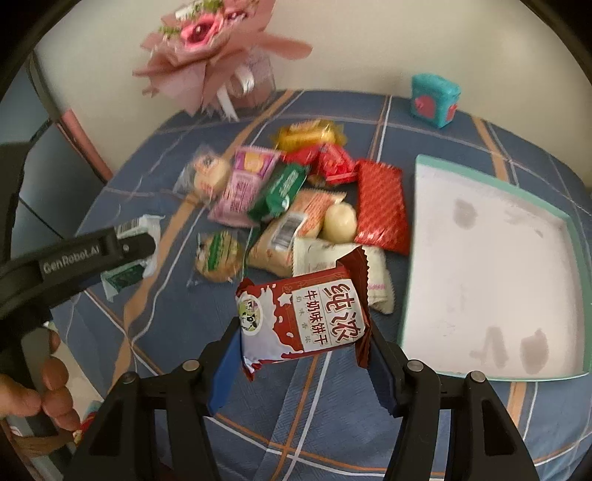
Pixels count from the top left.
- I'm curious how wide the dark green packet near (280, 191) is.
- 3.0 centimeters
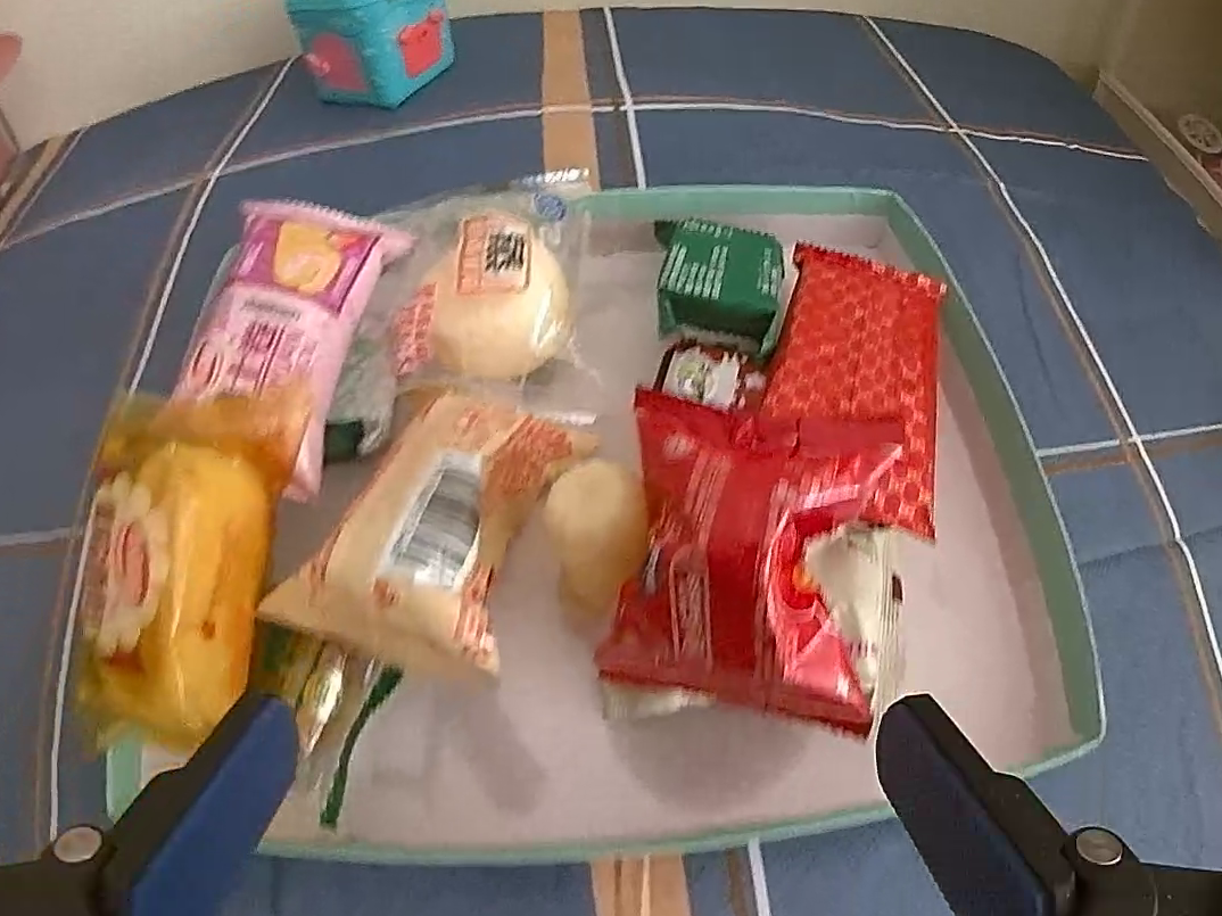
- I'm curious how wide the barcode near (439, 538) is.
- 1.7 centimeters
